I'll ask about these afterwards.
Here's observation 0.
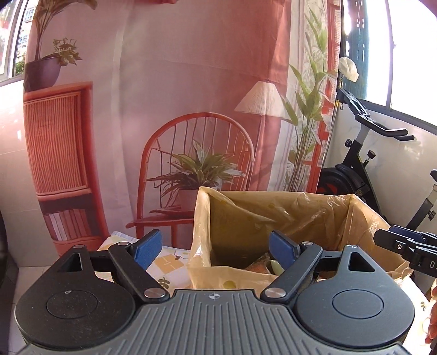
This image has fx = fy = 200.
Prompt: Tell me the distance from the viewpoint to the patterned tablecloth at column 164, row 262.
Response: 44.2 cm

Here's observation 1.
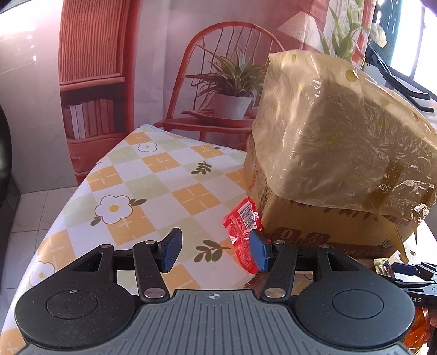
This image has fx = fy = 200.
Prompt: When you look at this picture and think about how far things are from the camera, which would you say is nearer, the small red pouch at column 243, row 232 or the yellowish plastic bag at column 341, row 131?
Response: The yellowish plastic bag

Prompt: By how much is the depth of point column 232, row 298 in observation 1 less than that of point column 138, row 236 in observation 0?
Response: 58.7 cm

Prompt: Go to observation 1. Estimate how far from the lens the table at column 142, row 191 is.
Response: 29.7 cm

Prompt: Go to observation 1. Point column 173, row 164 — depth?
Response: 36.7 cm

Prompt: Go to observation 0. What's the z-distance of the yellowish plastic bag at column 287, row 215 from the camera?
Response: 33.8 cm

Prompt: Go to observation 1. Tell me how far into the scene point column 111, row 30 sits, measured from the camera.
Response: 33.3 cm

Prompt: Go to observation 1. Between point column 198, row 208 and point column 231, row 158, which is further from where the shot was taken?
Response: Point column 231, row 158

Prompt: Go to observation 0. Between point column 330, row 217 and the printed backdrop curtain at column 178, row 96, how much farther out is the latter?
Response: 18.3 cm

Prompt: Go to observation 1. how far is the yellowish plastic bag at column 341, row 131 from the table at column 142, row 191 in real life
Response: 27.1 cm

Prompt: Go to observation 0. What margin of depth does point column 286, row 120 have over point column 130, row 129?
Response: 24.7 cm

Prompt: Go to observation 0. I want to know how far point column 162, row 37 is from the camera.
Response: 42.0 cm

